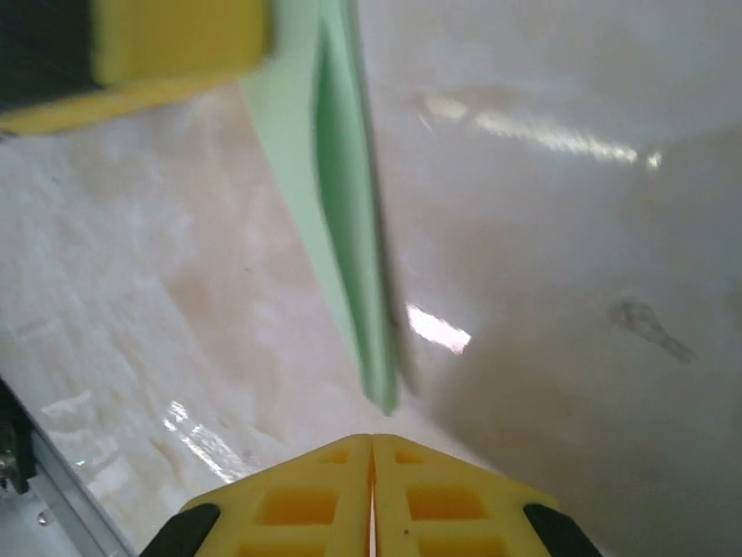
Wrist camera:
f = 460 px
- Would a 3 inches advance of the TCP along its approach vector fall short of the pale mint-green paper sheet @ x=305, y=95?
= no
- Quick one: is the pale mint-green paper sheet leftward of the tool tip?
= yes
